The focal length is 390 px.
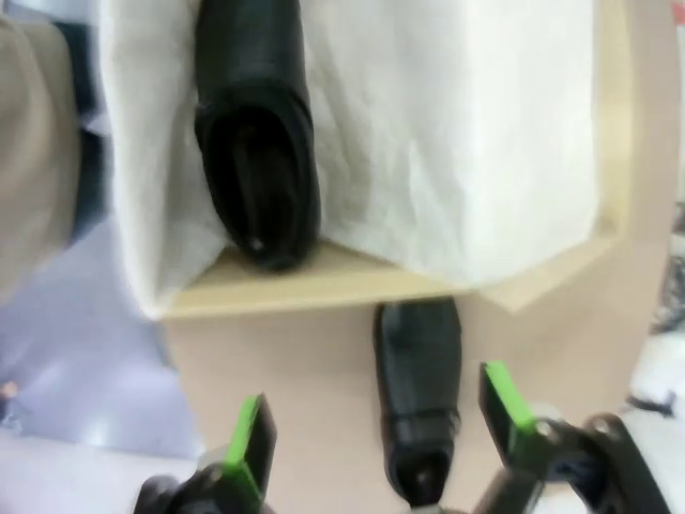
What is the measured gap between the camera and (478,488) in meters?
0.49

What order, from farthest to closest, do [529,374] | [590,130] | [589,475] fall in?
[529,374] > [590,130] > [589,475]

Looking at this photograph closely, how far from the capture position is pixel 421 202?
0.24 meters

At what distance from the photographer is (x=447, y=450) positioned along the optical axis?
1.104ft

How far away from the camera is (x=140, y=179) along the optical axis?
0.744ft

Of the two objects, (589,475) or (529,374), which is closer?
(589,475)

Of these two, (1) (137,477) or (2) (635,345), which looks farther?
(1) (137,477)

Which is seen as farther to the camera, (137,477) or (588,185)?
(137,477)

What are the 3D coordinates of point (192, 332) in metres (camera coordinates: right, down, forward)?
(-0.156, 0.070, 0.372)

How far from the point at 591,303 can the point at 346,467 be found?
36.2 centimetres

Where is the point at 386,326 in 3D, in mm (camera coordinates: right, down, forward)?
(37, 54, 337)

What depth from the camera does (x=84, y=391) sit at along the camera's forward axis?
1499 mm

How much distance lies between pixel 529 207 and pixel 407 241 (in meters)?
0.09

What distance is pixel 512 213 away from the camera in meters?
0.24

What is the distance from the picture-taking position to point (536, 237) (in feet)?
0.87

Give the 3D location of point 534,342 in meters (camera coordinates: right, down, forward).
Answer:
(0.214, 0.088, 0.399)

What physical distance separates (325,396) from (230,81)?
12.85 inches

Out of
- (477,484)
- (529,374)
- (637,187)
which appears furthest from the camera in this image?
(477,484)

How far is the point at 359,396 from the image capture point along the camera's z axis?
41.1 cm

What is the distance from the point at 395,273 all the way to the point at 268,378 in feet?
0.71

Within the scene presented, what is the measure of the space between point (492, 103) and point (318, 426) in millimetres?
378

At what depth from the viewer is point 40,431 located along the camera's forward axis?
1613 millimetres

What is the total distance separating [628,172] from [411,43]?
0.800ft
